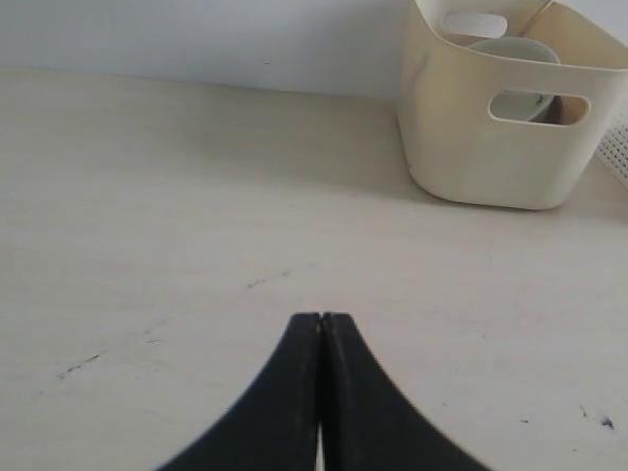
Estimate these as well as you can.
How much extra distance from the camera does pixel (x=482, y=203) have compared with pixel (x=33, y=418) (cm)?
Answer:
around 20.0 cm
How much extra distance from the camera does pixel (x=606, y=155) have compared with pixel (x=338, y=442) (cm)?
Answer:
around 51.0 cm
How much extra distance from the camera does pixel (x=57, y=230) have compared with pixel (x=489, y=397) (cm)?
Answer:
around 8.5 cm
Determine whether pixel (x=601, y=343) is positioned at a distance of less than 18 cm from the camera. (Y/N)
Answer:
N
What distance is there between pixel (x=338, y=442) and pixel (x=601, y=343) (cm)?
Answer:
around 35.3 cm
